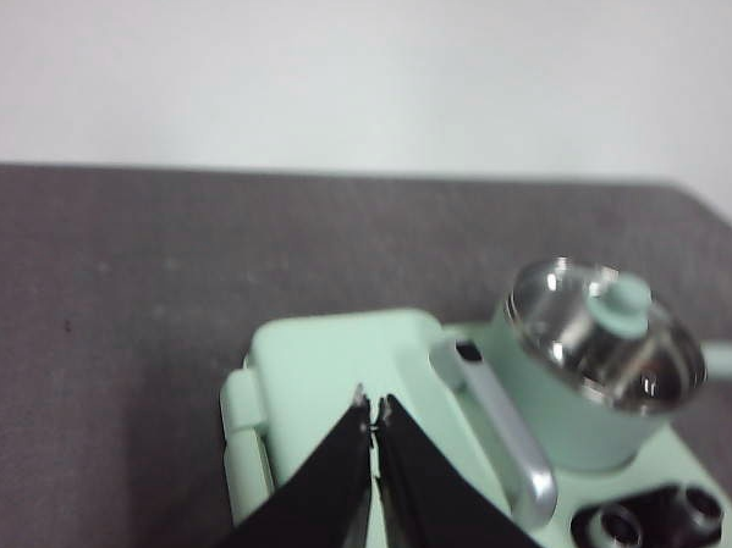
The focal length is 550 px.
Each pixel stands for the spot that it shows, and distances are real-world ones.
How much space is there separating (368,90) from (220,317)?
1.254 ft

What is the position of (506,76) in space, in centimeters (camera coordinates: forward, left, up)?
(80.3, -20.2, 28.5)

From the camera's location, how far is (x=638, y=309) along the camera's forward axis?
40.4cm

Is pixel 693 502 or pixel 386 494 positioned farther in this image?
pixel 693 502

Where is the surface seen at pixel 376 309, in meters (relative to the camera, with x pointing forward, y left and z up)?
(0.601, -0.012, -0.039)

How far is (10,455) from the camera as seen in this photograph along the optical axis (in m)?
0.396

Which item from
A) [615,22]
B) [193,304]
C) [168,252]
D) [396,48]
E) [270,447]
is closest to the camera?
[270,447]

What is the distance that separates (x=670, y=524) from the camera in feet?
1.334

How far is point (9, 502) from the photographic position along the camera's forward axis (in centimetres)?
37.3

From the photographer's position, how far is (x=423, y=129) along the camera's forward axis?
0.819m

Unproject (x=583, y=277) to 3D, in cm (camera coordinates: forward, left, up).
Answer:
(48.1, -18.9, -0.3)

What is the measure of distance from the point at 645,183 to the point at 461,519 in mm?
1102

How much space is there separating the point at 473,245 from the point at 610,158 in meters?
0.416

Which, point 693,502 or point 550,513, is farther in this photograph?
point 693,502

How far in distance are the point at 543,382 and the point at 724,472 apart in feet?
0.952

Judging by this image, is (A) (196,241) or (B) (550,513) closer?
(B) (550,513)

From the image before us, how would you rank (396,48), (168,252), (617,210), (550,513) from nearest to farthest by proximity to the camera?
(550,513) → (168,252) → (396,48) → (617,210)

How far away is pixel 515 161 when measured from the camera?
36.20 inches

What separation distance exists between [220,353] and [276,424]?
161 mm

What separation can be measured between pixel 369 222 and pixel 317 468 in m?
0.648

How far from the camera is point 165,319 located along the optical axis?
524mm

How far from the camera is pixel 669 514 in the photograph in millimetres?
411

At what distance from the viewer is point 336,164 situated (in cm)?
81.0
